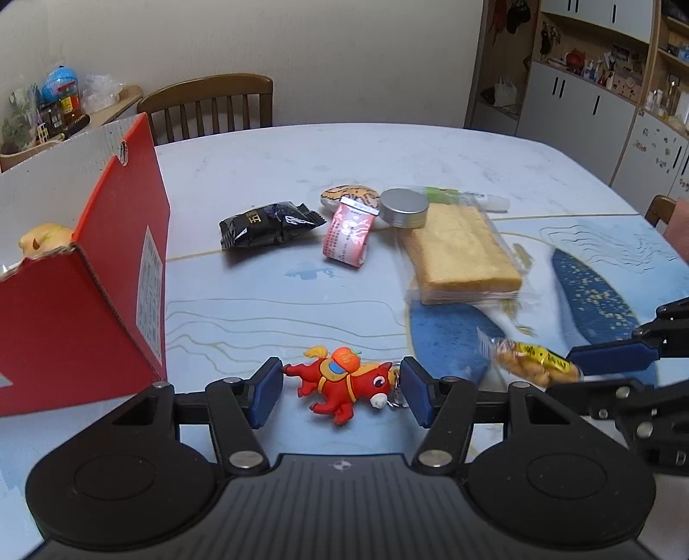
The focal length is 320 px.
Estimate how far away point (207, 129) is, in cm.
95.0
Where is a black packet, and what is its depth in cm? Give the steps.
Location: (274, 224)
Edges: (268, 204), (275, 244)
Apparent size = sqrt((275 - 268)^2 + (244 - 204)^2) = 41 px
True size: about 3.2 cm
Distance = focal length * true size / apparent size = 320 * 3.2 / 41 = 25.0 cm
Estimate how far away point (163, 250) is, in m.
0.24
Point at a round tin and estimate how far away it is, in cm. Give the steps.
Location: (403, 206)
Edges: (378, 204), (427, 211)
Apparent size = sqrt((427 - 378)^2 + (211 - 204)^2) = 49 px
True size: about 3.8 cm
Distance = focal length * true size / apparent size = 320 * 3.8 / 49 = 24.8 cm
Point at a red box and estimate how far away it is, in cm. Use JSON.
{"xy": [82, 333], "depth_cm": 11.0}
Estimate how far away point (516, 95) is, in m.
2.16
